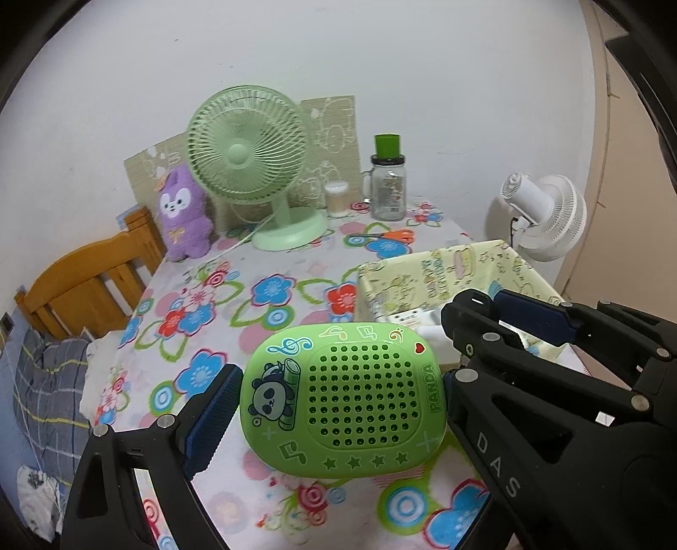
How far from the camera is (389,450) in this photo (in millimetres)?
88

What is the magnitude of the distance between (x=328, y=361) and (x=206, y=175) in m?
0.404

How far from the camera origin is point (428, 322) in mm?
286

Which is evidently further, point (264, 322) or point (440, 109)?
point (440, 109)

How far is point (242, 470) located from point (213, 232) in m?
0.583

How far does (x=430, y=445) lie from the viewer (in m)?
0.089

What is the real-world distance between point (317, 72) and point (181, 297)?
1.830 ft

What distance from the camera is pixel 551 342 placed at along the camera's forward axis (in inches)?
3.79

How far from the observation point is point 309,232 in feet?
1.676

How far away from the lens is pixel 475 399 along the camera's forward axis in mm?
59

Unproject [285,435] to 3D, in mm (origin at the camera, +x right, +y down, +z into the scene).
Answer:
(-23, 56, 92)

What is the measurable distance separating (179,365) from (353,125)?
0.604m

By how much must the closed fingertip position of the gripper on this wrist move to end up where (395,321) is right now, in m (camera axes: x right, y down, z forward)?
(0.063, -0.005, 0.163)

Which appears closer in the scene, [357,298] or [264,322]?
[357,298]

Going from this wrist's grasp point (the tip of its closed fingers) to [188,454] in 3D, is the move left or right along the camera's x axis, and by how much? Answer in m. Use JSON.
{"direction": "left", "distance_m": 0.047}

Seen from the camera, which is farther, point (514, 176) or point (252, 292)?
point (514, 176)

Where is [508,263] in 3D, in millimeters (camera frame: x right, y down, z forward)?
(204, -39, 270)

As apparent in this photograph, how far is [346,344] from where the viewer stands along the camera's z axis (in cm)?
11.9

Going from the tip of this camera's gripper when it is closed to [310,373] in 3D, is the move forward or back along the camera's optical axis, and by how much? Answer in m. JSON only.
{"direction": "back", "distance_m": 0.021}

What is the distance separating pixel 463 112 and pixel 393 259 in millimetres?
595

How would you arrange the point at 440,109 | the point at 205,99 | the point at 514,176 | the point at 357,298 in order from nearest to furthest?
1. the point at 357,298
2. the point at 205,99
3. the point at 440,109
4. the point at 514,176

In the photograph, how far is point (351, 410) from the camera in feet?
0.327

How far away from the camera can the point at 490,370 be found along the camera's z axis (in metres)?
0.074

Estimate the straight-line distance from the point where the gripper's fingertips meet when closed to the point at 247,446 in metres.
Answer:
0.181

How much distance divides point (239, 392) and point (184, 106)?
636 millimetres

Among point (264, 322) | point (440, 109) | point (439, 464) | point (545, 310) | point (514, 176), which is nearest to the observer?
point (545, 310)

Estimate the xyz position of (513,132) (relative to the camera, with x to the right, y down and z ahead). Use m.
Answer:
(0.541, -0.512, 0.563)
